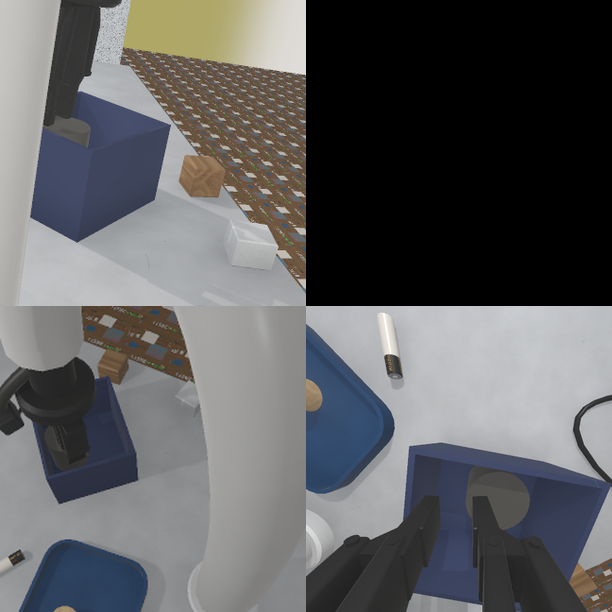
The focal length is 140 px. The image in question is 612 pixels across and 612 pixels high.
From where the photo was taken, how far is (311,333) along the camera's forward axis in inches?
6.07

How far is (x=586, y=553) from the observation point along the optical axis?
165 mm

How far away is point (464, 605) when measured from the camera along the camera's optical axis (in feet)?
0.654

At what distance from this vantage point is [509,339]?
145mm

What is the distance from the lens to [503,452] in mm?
160

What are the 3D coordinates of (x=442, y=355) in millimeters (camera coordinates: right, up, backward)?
(-15, 107, -155)

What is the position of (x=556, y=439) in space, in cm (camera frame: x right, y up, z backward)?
(11.4, 2.2, -15.1)

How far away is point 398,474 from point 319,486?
0.094m

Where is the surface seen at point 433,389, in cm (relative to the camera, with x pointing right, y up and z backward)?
(-2.6, 7.5, -16.1)

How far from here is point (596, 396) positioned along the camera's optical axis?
140mm

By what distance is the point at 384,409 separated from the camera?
0.516 feet

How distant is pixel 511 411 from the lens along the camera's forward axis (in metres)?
0.153

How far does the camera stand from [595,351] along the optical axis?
0.136m
